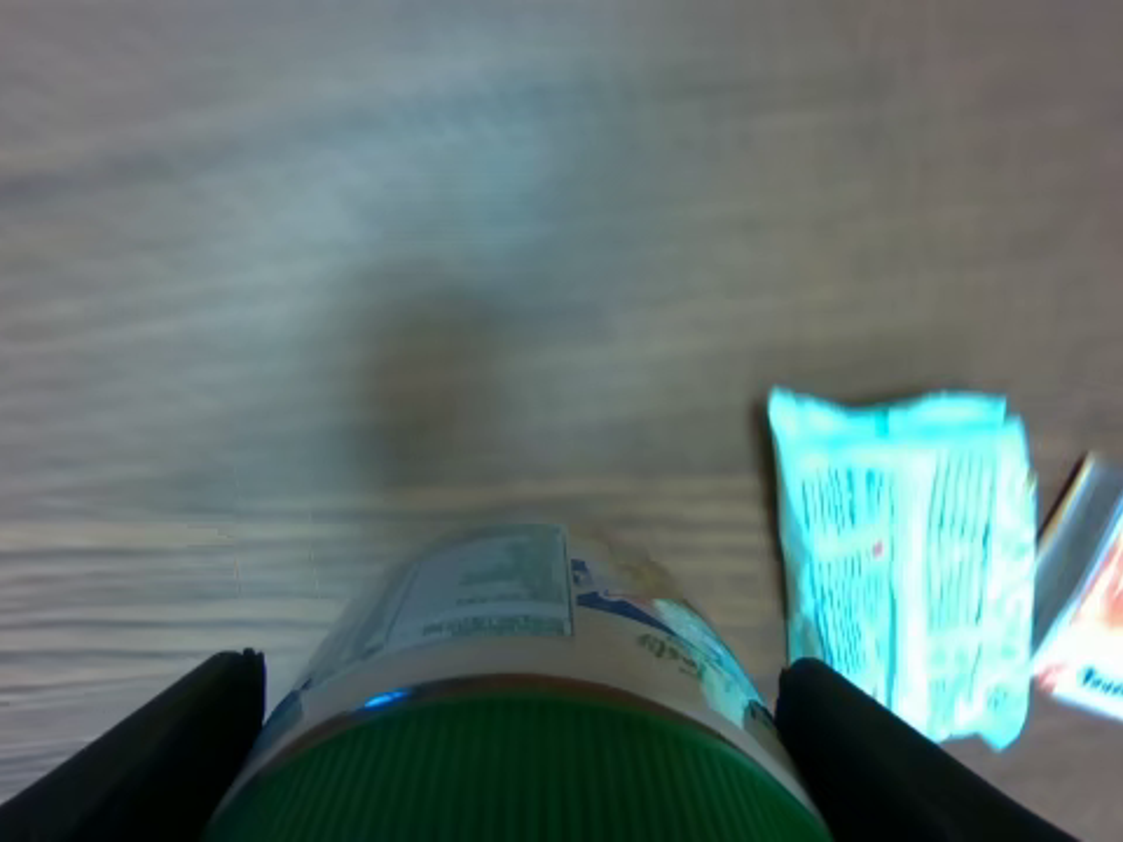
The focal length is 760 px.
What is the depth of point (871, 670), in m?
0.23
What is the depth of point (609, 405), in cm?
23.3
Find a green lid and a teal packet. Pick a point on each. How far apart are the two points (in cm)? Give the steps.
Green lid: pixel (525, 763), depth ≈ 6.5 cm
Teal packet: pixel (904, 475), depth ≈ 21.9 cm
Difference across the image ≈ 11.0 cm
Depth difference = 21.9 − 6.5 = 15.4 cm
Straight-line distance = √(difference across the image² + depth difference²) = √(11.0² + 15.4²) = 18.9 cm
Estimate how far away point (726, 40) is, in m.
0.22
